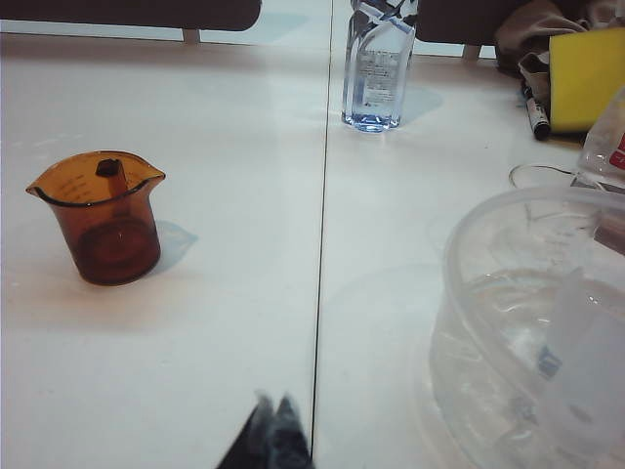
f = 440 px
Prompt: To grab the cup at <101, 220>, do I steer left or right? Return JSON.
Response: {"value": "left"}

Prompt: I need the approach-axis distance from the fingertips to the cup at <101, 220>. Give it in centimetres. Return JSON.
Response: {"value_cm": 14.4}

